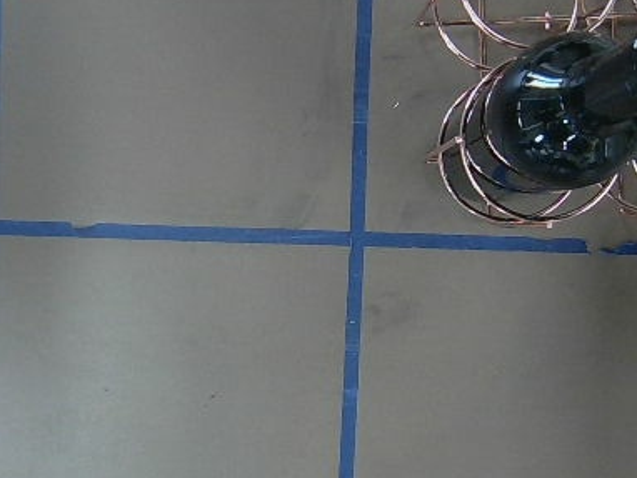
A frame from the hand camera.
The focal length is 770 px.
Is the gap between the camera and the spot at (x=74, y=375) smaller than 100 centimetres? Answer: yes
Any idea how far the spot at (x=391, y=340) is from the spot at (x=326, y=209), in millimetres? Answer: 99 millimetres
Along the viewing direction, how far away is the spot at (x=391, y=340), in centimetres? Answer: 52 centimetres
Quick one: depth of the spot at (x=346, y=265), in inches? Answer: 20 inches
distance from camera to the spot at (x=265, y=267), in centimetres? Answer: 51 centimetres
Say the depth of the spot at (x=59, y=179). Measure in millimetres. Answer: 509 millimetres
